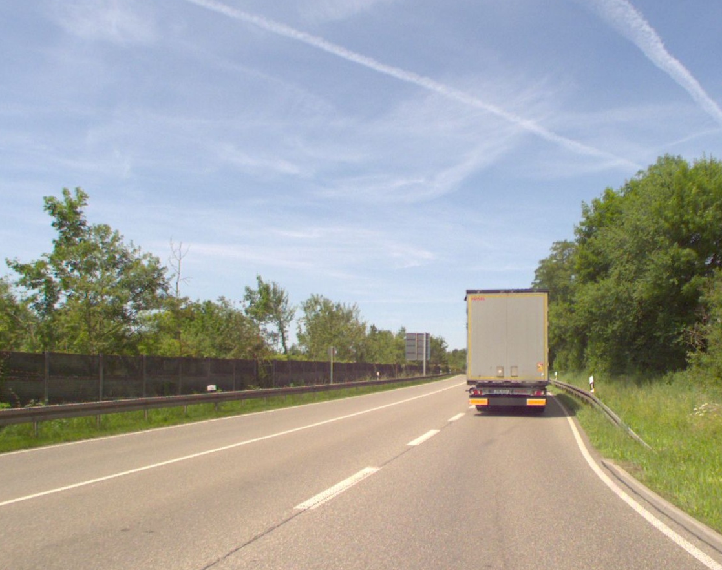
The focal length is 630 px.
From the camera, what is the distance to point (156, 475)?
9.27 m

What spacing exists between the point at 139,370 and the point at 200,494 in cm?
1305

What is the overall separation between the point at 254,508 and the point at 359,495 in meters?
1.27

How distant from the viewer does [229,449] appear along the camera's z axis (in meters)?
12.2

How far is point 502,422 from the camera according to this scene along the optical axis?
18.1 metres

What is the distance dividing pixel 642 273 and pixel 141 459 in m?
26.0

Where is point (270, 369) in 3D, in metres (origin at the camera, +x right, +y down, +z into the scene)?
(-4.12, 3.93, 29.23)

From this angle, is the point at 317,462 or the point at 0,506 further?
the point at 317,462

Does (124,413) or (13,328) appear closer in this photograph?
(124,413)

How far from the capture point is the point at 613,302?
97.5ft

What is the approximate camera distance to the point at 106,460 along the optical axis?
11.1 metres

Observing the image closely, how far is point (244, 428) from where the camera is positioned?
55.6 ft

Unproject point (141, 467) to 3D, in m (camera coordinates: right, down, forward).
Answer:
(-3.55, 2.95, 10.18)

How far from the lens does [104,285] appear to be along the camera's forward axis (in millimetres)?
23281

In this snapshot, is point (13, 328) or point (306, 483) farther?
point (13, 328)

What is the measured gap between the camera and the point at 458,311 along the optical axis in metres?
19.2

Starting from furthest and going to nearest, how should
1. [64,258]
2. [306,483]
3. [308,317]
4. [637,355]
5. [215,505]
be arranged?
1. [308,317]
2. [637,355]
3. [64,258]
4. [306,483]
5. [215,505]

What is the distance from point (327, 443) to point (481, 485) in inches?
219

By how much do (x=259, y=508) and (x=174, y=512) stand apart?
2.89 feet

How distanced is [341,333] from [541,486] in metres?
44.2

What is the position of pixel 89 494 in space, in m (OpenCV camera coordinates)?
(-3.40, 2.62, 7.88)

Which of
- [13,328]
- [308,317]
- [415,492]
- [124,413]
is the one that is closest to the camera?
[415,492]

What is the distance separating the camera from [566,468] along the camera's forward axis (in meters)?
9.27
